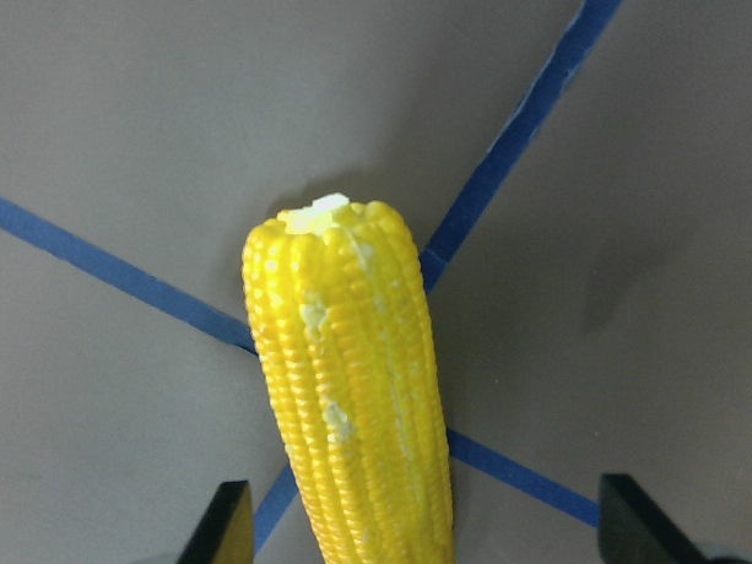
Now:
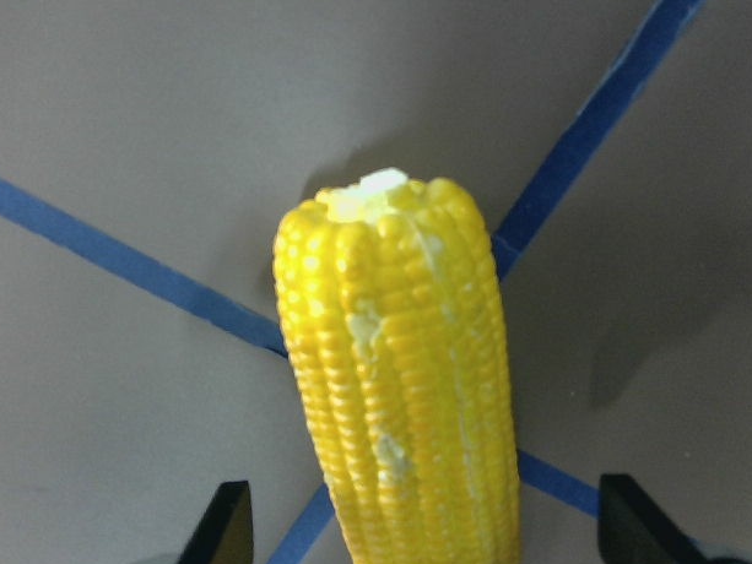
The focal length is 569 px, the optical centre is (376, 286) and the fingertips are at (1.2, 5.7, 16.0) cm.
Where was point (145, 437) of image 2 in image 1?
[130, 425]
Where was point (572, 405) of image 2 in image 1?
[496, 390]
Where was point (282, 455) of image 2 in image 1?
[251, 440]
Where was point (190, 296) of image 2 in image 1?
[172, 301]
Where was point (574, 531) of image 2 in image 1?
[506, 504]
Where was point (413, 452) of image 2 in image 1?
[355, 417]
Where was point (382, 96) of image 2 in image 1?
[330, 137]
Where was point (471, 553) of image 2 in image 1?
[407, 506]
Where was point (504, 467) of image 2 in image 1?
[433, 434]
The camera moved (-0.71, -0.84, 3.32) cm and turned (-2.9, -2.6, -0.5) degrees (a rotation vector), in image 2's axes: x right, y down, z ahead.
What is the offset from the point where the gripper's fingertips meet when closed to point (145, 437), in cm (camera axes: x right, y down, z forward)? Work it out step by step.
In image 1: (130, 425)
Lens distortion: small
Without the rotation = (130, 425) rotated by (2.9, 2.6, 0.5) degrees = (161, 391)
Shift in y = 391 - 437 = -46 px
Pixels from centre = 391 - 286 = 105 px
Depth = (focal length × move down - pixels from centre × move ahead) / shift = (569 × (-0.84) - 105 × 3.32) / (-46) = (-477.96 - 348.6) / (-46) = -826.56 / (-46) = 18.0 cm
Right of the camera = (x - centre x) × depth / focal length = (145 - 376) × 18.0 / 569 = -7.3 cm
Down from the camera = (y - centre y) × depth / focal length = (437 - 286) × 18.0 / 569 = 4.8 cm
From the fingertips = (right, down, depth) - fingertips = (-7.3, 4.8, 18.0) - (1.2, 5.7, 16.0) = (-8.5, -0.9, 2.0) cm
Between the fingers? no
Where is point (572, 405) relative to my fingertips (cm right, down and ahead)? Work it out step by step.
In image 1: (496, 390)
Lens distortion: small
Without the rotation = (496, 390) rotated by (2.9, 2.6, 0.5) degrees = (521, 363)
Shift in x = 521 - 572 = -51 px
Pixels from centre = 521 - 376 = 145 px
Depth = (focal length × move right - pixels from centre × move ahead) / shift = (569 × (-0.71) - 145 × 3.32) / (-51) = (-403.99 - 481.4) / (-51) = -885.39 / (-51) = 17.4 cm
Right of the camera = (x - centre x) × depth / focal length = (572 - 376) × 17.4 / 569 = 6.0 cm
Down from the camera = (y - centre y) × depth / focal length = (405 - 286) × 17.4 / 569 = 3.6 cm
From the fingertips = (right, down, depth) - fingertips = (6.0, 3.6, 17.4) - (1.2, 5.7, 16.0) = (4.8, -2.1, 1.4) cm
Between the fingers? no
